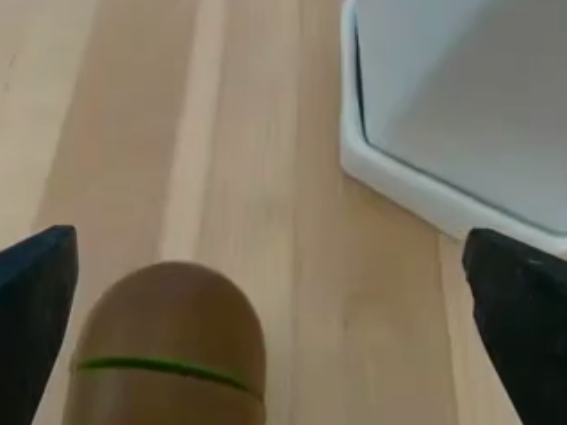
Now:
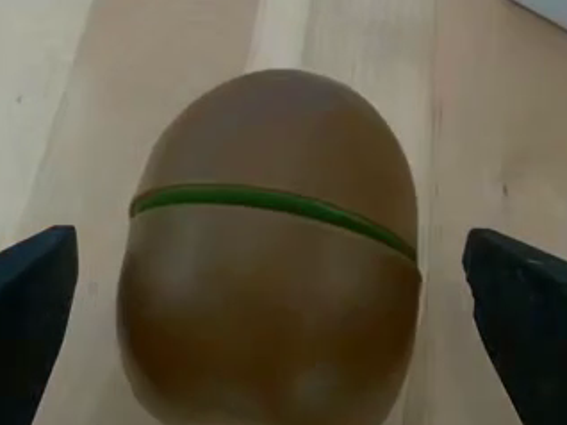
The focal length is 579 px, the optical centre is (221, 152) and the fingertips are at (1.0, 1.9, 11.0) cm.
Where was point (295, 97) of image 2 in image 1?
[181, 285]
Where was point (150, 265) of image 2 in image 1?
[84, 407]
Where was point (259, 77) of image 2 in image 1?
[157, 269]
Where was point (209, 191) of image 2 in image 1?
[121, 359]
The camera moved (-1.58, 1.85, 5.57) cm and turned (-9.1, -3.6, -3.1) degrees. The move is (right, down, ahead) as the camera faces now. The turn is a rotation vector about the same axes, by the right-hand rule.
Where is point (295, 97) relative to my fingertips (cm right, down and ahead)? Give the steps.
Match in image 1: (181, 285)
Lens distortion: small
Without the rotation = (181, 285) rotated by (9.1, 3.6, 3.1) degrees = (214, 189)
Parallax in y = 189 - 97 = 92 px
Pixels from centre = 189 - 152 = 37 px
Depth = (focal length * move down - pixels from centre * move ahead) / parallax = (579 * 1.85 - 37 * 5.57) / 92 = (1071.15 - 206.09) / 92 = 865.06 / 92 = 9.4 cm
Right of the camera = (x - centre x) * depth / focal length = (295 - 221) * 9.4 / 579 = 1.2 cm
Down from the camera = (y - centre y) * depth / focal length = (97 - 152) * 9.4 / 579 = -0.9 cm
Offset = (right, down, depth) - fingertips = (1.2, -0.9, 9.4) - (1.0, 1.9, 11.0) = (0.2, -2.8, -1.6) cm
Would closing now pinch that exact spot? no
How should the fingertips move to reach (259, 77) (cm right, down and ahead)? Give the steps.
Match in image 1: (157, 269)
Lens distortion: small
Without the rotation = (157, 269) rotated by (9.1, 3.6, 3.1) degrees = (191, 173)
Parallax in y = 173 - 77 = 96 px
Pixels from centre = 173 - 152 = 21 px
Depth = (focal length * move down - pixels from centre * move ahead) / parallax = (579 * 1.85 - 21 * 5.57) / 96 = (1071.15 - 116.97) / 96 = 954.18 / 96 = 9.9 cm
Right of the camera = (x - centre x) * depth / focal length = (259 - 221) * 9.9 / 579 = 0.6 cm
Down from the camera = (y - centre y) * depth / focal length = (77 - 152) * 9.9 / 579 = -1.3 cm
Offset = (right, down, depth) - fingertips = (0.6, -1.3, 9.9) - (1.0, 1.9, 11.0) = (-0.4, -3.2, -1.1) cm
Would closing now pinch that exact spot? no
